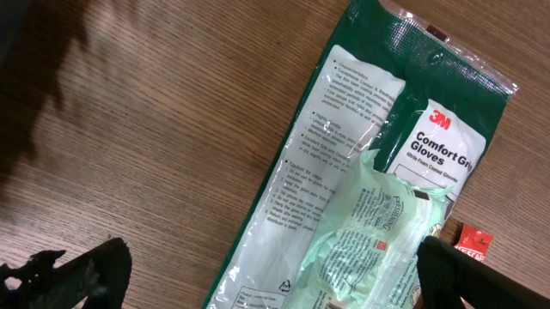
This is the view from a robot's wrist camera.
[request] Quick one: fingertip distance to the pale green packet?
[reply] 8.0 cm.
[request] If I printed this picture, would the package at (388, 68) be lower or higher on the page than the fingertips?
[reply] Higher.
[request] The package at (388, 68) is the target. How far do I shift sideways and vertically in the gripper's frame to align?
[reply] Right: 7.3 cm and up: 4.4 cm.
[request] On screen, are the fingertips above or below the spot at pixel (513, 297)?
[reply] Above.
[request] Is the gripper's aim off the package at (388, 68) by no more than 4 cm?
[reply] No.
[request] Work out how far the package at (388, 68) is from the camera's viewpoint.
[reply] 18.0 cm.
